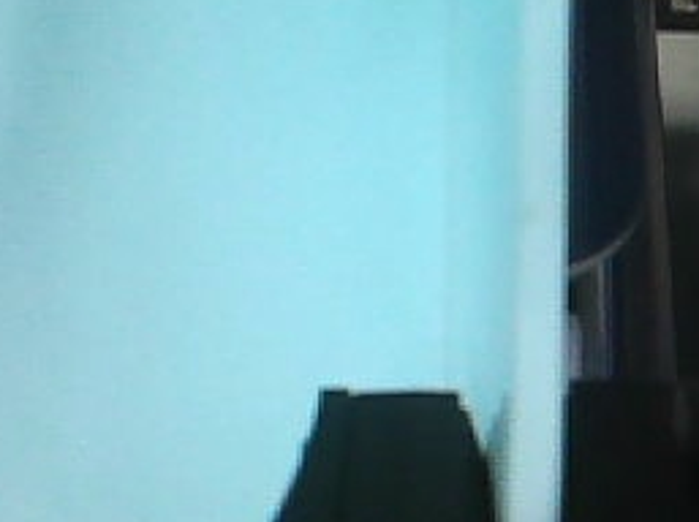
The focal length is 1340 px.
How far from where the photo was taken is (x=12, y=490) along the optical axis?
212 millimetres

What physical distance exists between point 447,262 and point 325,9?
48mm

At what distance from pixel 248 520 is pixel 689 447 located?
0.116 meters

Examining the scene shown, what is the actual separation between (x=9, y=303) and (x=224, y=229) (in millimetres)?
35

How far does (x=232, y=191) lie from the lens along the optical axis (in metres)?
0.223

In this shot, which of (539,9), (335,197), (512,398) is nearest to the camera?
(512,398)

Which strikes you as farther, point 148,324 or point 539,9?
point 148,324

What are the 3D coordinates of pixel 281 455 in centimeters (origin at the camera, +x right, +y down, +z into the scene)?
(-1.0, 2.9, 21.0)

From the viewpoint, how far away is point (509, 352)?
0.111 meters

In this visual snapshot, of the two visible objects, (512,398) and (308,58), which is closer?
(512,398)

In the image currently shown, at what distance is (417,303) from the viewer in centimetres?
21.2

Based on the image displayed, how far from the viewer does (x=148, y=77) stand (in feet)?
0.743

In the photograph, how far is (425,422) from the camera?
107mm

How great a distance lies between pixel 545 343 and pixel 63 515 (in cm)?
12.0

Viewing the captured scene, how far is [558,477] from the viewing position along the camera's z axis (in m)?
0.096

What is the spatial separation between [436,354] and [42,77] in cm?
8.0

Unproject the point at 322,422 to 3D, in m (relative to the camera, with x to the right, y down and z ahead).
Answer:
(-0.002, 0.013, 0.109)

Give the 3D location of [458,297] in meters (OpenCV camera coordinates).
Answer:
(0.015, 0.005, 0.183)

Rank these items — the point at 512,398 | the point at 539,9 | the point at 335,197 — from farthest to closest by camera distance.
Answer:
the point at 335,197 → the point at 539,9 → the point at 512,398

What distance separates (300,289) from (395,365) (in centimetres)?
2.0

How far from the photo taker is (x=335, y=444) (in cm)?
10.5

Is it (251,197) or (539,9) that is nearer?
(539,9)

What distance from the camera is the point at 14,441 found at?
0.707ft
